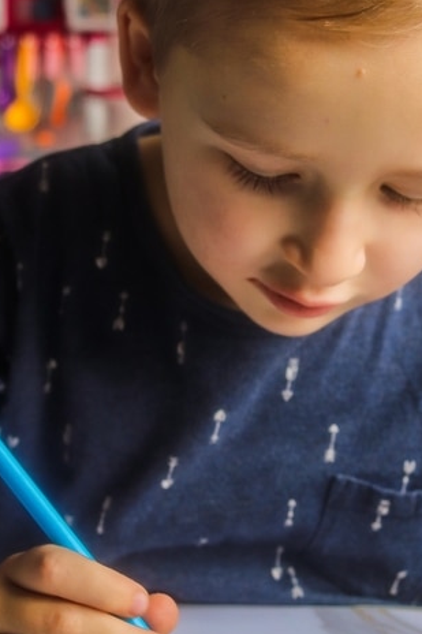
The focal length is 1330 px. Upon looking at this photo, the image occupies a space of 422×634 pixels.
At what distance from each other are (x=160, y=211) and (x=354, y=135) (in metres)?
0.32

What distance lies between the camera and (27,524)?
2.98ft

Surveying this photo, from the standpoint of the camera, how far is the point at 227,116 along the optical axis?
581 millimetres

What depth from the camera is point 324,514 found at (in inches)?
33.4

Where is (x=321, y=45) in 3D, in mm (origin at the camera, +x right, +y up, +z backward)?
(46, 113, -553)

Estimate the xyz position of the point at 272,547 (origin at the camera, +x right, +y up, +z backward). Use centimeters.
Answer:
(4, -15, -85)

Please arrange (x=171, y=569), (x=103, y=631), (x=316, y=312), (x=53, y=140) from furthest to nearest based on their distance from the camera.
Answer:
1. (x=53, y=140)
2. (x=171, y=569)
3. (x=316, y=312)
4. (x=103, y=631)

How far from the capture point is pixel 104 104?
267 centimetres

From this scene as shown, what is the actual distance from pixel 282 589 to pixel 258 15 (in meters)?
0.41

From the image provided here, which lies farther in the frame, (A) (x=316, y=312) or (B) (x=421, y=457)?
(B) (x=421, y=457)

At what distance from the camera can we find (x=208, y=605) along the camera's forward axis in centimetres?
73

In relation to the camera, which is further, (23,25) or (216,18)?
(23,25)

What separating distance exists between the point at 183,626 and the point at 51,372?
9.0 inches

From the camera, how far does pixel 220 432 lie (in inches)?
33.0

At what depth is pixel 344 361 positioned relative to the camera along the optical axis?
0.85 meters

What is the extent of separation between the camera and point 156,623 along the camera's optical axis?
21.2 inches

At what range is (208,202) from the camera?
0.62 meters

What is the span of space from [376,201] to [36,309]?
0.33m

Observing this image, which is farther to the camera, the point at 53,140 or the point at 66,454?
the point at 53,140

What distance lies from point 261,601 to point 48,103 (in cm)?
204

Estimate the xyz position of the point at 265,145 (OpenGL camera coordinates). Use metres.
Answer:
(0.02, 0.07, -0.57)

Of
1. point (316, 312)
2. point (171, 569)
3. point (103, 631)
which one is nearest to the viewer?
point (103, 631)

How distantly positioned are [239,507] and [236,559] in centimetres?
3
